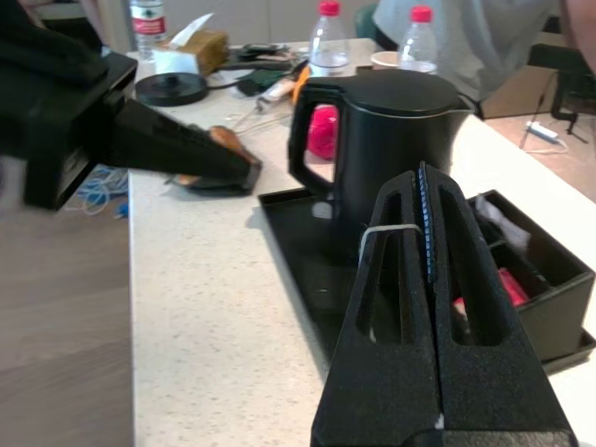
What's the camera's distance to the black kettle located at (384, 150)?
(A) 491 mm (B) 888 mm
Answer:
(A) 491 mm
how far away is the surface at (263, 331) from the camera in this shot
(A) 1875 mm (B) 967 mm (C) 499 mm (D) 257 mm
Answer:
(C) 499 mm
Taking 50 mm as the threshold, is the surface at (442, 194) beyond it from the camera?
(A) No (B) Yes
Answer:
(B) Yes
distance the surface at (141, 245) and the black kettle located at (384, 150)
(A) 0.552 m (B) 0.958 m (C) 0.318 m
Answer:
(C) 0.318 m
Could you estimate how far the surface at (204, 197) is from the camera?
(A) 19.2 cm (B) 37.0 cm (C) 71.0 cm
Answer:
(C) 71.0 cm
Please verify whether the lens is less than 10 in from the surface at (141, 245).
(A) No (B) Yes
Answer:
(A) No
